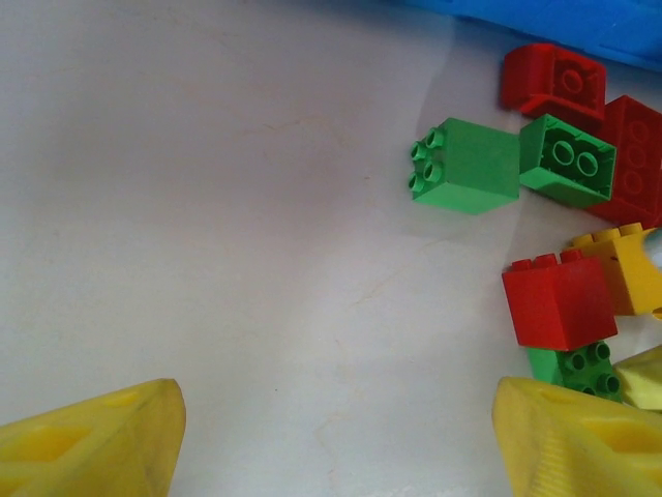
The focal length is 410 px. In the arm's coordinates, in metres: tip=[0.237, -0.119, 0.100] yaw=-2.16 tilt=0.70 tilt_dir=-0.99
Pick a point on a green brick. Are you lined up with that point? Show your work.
Green brick: at (465, 161)
Going straight down, the gripper lands at: (276, 365)
Error right in the picture ≈ 0.077 m
Error up in the picture ≈ 0.088 m
Picture right, in the arm's axes = (cos(yaw), sin(yaw)) = (cos(-2.16), sin(-2.16)) = (-0.556, -0.831)
Picture up, in the arm's axes = (-sin(yaw), cos(yaw)) = (0.831, -0.556)
Move = error right * picture right + error up * picture up = 0.077 * (-0.556, -0.831) + 0.088 * (0.831, -0.556) = (0.030, -0.113) m
Goal = tip + move = (0.237, -0.119) + (0.030, -0.113) = (0.267, -0.232) m
Distance to move = sqrt(0.030^2 + (-0.113)^2) = 0.117 m
Lined up (within 0.02 m)? 0.117 >= 0.02, so no
